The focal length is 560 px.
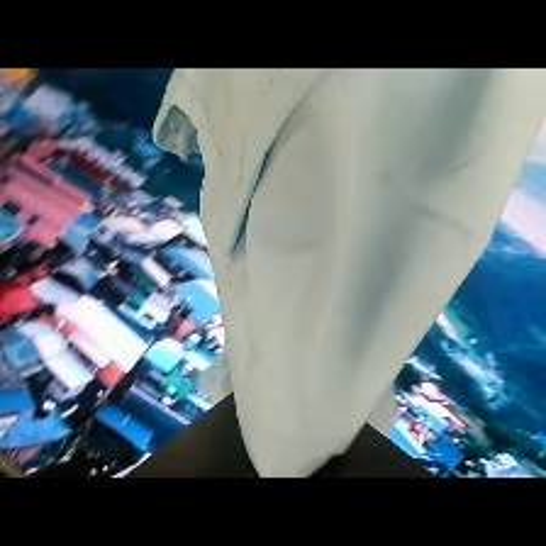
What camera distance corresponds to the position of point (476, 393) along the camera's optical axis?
60.0cm

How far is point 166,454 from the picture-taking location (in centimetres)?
11.2

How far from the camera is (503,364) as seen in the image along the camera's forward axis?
608 mm

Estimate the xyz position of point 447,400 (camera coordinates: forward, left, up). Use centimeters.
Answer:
(60.0, -22.4, -10.5)

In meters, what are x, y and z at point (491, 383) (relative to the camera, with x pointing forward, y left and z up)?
(0.603, -0.272, -0.087)

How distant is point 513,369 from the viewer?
60.5 cm

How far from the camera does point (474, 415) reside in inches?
23.32

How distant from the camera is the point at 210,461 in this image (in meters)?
0.109

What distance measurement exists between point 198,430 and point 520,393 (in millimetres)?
566

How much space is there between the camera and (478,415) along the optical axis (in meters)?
0.592

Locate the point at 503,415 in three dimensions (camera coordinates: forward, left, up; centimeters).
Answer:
(59.0, -27.9, -11.8)

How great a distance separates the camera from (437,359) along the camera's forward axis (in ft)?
2.019

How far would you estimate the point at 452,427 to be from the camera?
0.588m
